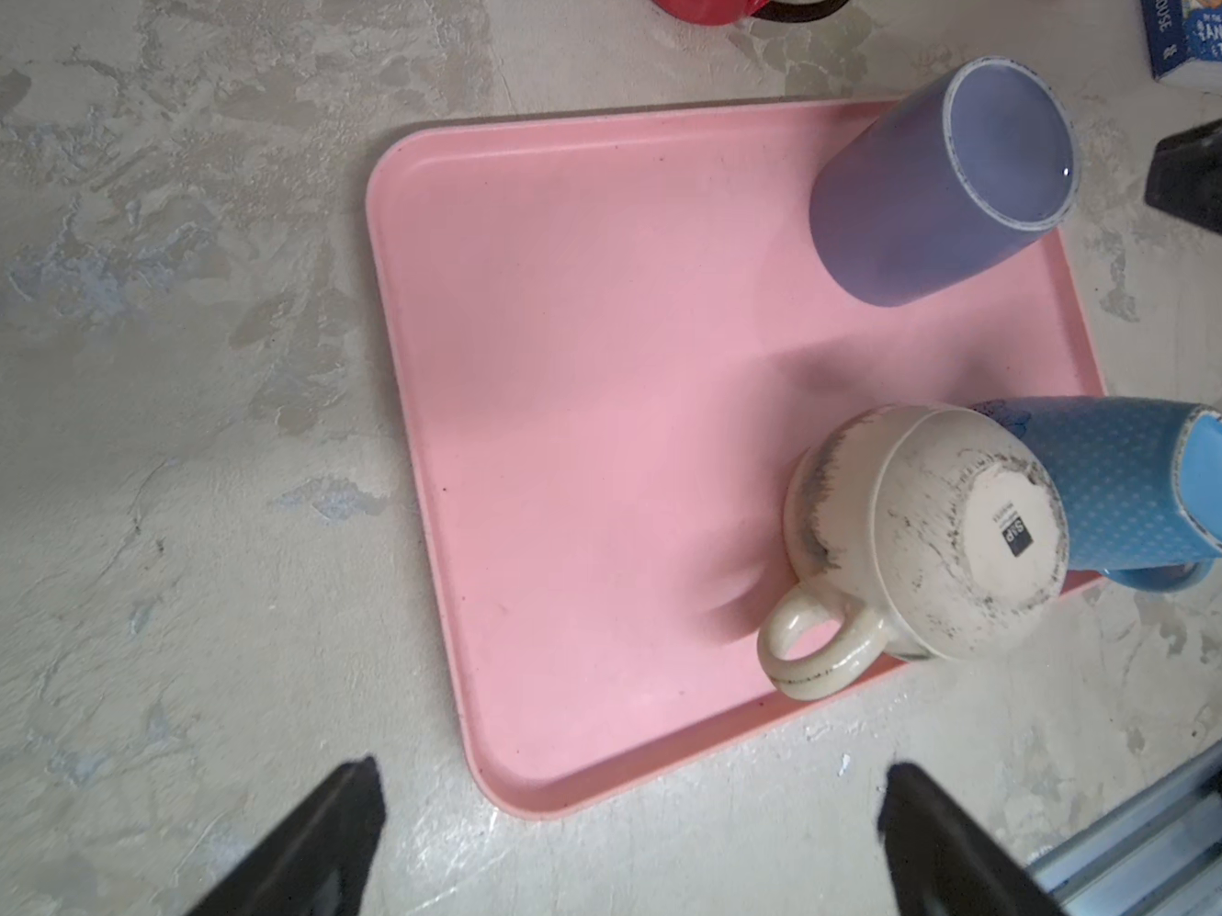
For a person standing where the camera is and facing the same way, which hand, left or right, is nearer to the blue mug @ (x=951, y=184)?
Answer:
Right.
Within the frame, could more equal-width items be lined up side by side to the left of the blue mug @ (x=951, y=184) than to its right?
Answer:
Yes.
If the screen darkens row by row starting at the bottom, which of the blue mug @ (x=951, y=184) or the cream mug @ (x=926, y=536) goes dark first?
Answer:
The cream mug.
